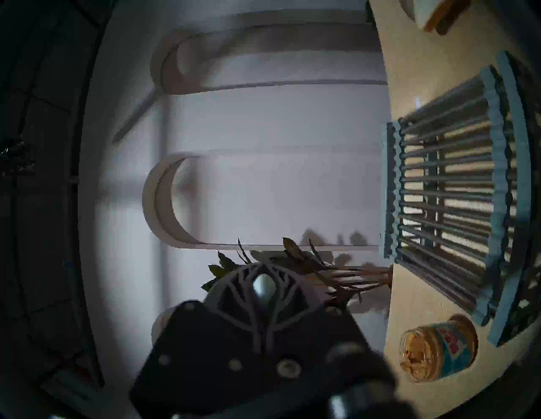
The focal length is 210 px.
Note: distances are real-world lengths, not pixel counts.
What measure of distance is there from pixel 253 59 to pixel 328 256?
1.860m

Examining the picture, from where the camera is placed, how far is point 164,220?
1.869 meters

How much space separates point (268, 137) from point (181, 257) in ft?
3.936

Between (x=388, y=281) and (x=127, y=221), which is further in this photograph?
(x=127, y=221)

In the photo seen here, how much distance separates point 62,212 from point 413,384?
2645mm

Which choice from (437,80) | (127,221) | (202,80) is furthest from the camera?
(202,80)

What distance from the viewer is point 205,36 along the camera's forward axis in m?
1.815

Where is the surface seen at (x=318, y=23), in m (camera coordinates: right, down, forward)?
(0.501, -1.765, 1.695)

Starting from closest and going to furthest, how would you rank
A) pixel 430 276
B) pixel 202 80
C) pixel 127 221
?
pixel 430 276 < pixel 127 221 < pixel 202 80

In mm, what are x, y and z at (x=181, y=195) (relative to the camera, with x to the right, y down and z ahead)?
(-769, -111, 1846)

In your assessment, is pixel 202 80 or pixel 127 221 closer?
pixel 127 221

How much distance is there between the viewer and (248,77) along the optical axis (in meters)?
1.778

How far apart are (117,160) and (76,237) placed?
0.954m

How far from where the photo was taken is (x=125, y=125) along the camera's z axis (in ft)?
5.597

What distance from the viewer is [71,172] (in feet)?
5.731

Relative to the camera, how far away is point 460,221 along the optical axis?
0.782ft

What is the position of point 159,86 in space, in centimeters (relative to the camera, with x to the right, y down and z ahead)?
(-96.7, -110.7, 171.3)

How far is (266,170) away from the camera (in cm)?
176.0

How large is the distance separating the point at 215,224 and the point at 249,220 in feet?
1.029

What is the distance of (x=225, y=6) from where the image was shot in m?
1.591

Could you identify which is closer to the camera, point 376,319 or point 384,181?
point 384,181

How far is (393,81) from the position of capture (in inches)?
15.52

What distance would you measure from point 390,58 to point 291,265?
1319mm
